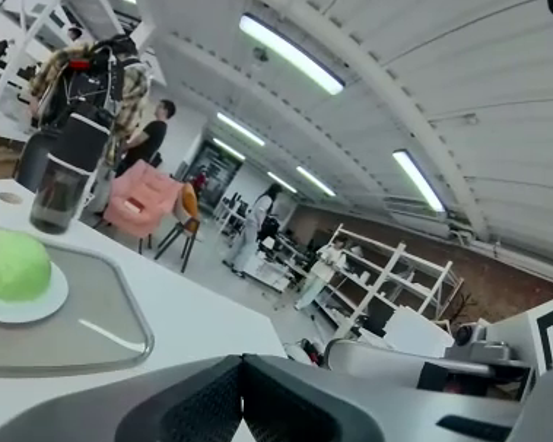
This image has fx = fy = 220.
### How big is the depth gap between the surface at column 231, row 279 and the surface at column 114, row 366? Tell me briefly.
It's 2.95m farther away.

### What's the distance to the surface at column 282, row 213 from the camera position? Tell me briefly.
I'd say 5.73m.

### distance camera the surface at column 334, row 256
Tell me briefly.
About 3.42m.

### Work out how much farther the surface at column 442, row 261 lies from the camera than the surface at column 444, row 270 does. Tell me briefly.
By about 0.63m.

